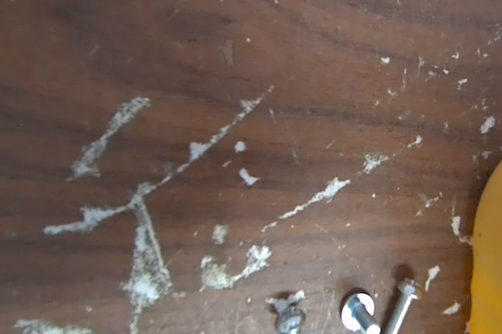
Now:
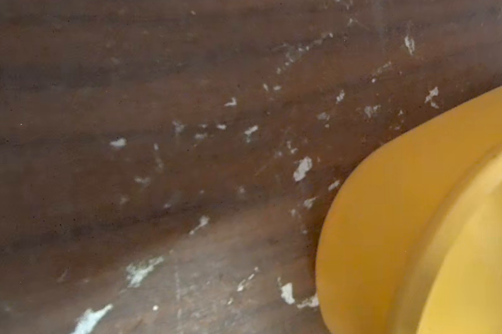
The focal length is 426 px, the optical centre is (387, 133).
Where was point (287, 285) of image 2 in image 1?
[457, 217]
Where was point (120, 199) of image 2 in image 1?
[375, 101]
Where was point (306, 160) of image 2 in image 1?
[491, 119]
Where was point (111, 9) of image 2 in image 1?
out of view
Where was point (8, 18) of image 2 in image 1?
out of view
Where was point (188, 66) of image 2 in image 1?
[437, 20]
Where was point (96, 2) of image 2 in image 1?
out of view
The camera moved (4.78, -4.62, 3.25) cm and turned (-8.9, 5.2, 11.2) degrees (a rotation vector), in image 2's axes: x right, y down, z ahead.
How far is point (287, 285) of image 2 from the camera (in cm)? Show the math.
In image 1: (457, 217)
Lens distortion: small, but non-square pixels can throw off triangulation
Depth by eye: about 13.9 cm
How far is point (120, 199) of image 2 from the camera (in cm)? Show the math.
In image 1: (375, 101)
Lens distortion: small
Without the rotation = (375, 101) rotated by (8.9, -5.2, -11.2) degrees = (323, 40)
Shift in x = 323 - 120 = 203 px
Pixels from centre = 323 - 387 = -64 px
Depth = (focal length * move right - pixels from centre * move ahead) / shift = (426 * 4.78 - (-64) * 3.25) / 203 = (2036.28 - (-208)) / 203 = 2244.28 / 203 = 11.1 cm
